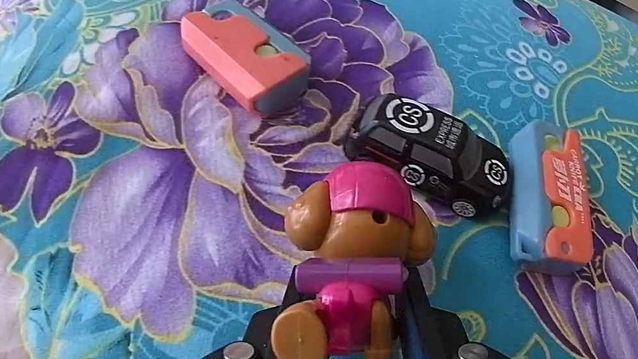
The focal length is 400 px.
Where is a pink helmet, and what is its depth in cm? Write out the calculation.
Location: (359, 185)
Opposite edges: (327, 182), (411, 197)
Span in the image = sqrt((411 - 327)**2 + (197 - 182)**2) = 85 px
Physical span ~ 2.6 cm
Distance = focal length * physical span / span in the image = 400 * 2.6 / 85 = 12.2 cm
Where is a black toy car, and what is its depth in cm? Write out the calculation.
Location: (402, 133)
Opposite edges: (360, 116), (509, 192)
Span in the image = sqrt((509 - 360)**2 + (192 - 116)**2) = 167 px
Physical span ~ 6.8 cm
Distance = focal length * physical span / span in the image = 400 * 6.8 / 167 = 16.3 cm
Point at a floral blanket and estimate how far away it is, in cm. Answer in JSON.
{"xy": [62, 209], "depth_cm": 13.5}
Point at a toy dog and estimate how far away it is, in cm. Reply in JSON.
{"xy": [363, 223], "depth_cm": 11.4}
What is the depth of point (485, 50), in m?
0.216
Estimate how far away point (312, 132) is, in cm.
17.5
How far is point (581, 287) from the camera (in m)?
0.154
